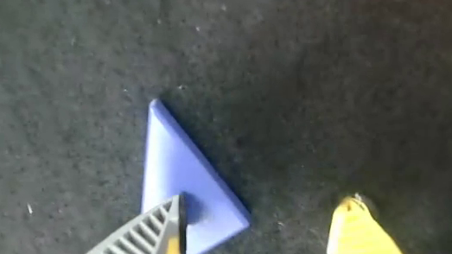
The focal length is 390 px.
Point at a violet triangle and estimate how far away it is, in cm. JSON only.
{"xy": [187, 175], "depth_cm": 12.0}
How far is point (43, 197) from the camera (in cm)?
13.3
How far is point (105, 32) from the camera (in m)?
0.113
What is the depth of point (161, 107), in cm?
11.7
